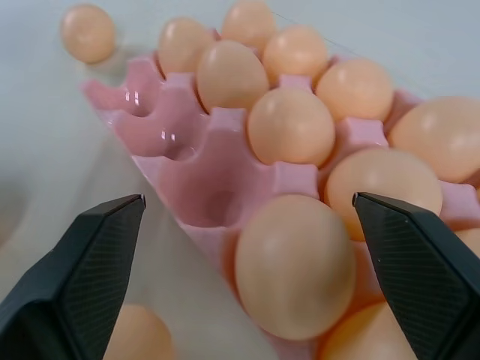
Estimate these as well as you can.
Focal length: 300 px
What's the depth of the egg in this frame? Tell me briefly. Close to 9 cm.
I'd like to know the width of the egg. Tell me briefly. Best guess: 4 cm.
